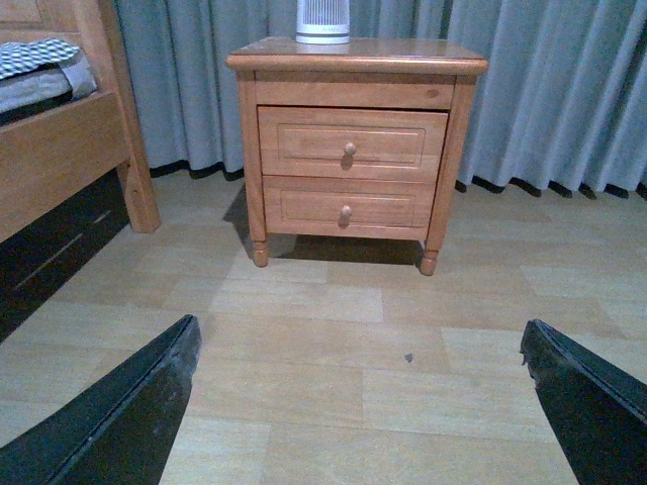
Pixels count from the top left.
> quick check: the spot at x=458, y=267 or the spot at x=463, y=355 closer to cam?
The spot at x=463, y=355.
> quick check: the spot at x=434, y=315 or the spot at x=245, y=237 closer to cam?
The spot at x=434, y=315.
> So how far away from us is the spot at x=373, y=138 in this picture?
80.5cm.
